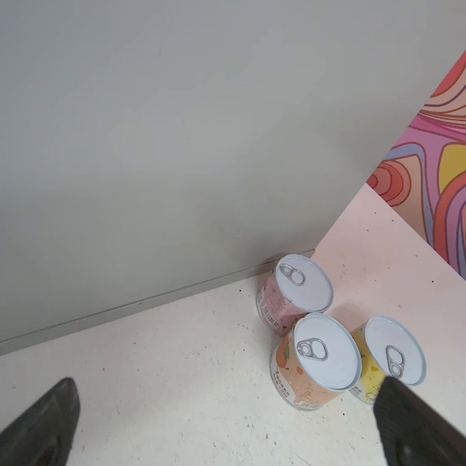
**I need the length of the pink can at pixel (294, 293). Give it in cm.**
9 cm.

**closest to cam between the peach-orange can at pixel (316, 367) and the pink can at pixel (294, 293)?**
The peach-orange can.

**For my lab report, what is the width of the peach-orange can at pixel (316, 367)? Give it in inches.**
4 in.

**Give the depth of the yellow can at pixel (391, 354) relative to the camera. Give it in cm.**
33 cm.

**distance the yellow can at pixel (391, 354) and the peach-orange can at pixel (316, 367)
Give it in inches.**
4 in.

